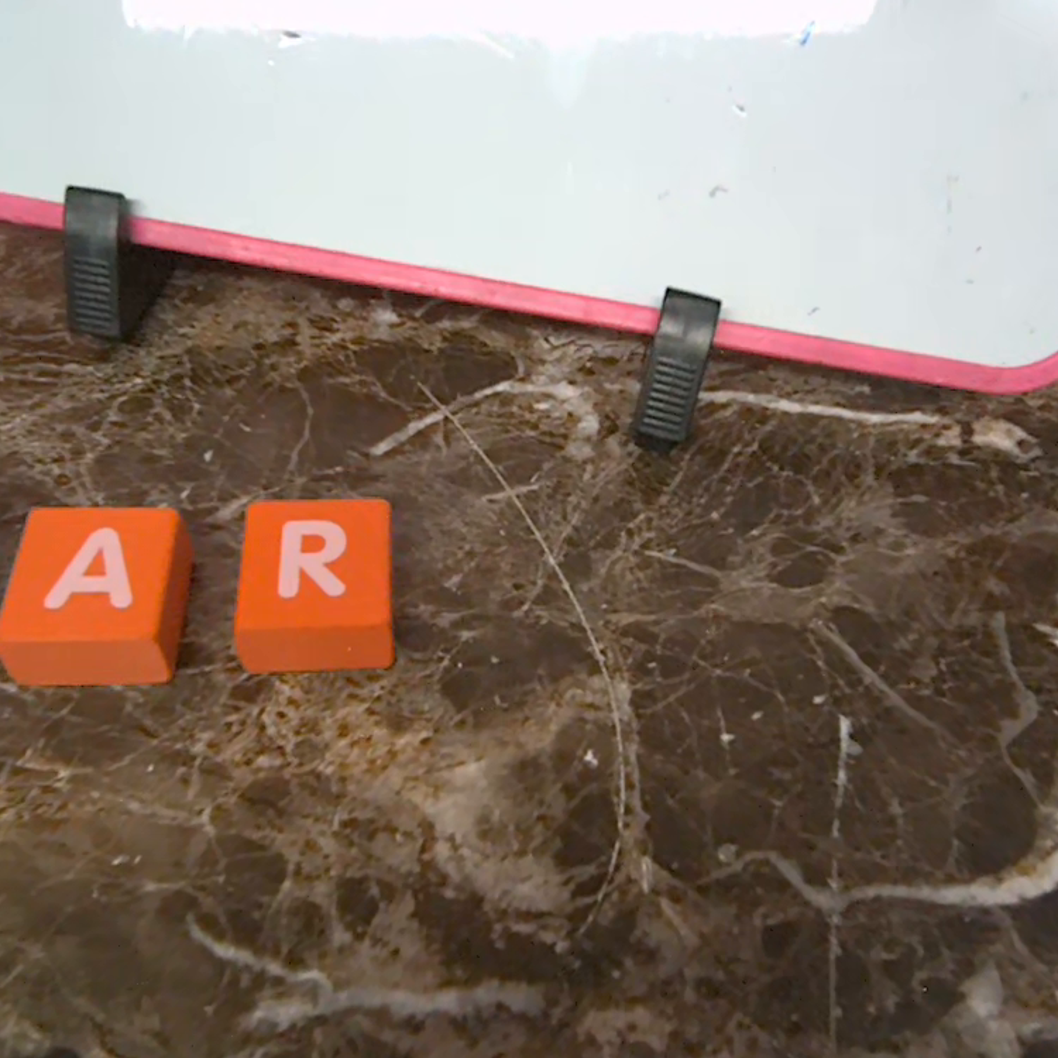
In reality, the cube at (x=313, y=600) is 2.9 centimeters wide.
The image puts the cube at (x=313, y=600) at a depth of 18.2 centimeters.
